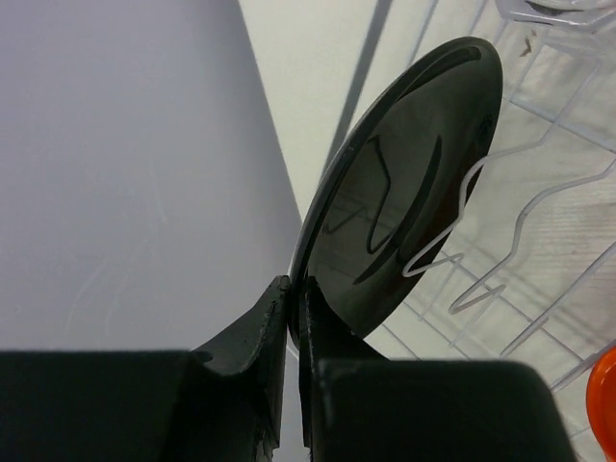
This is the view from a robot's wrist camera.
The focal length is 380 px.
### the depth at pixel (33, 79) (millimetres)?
280 mm

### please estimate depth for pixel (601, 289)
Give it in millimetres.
222 mm

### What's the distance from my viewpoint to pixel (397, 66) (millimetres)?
267 mm

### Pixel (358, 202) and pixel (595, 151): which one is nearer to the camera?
pixel (358, 202)

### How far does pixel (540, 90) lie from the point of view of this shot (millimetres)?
211 mm

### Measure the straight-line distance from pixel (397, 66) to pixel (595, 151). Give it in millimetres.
136 mm

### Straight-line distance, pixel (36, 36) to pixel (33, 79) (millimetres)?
34 mm

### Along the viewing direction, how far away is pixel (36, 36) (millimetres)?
282 mm

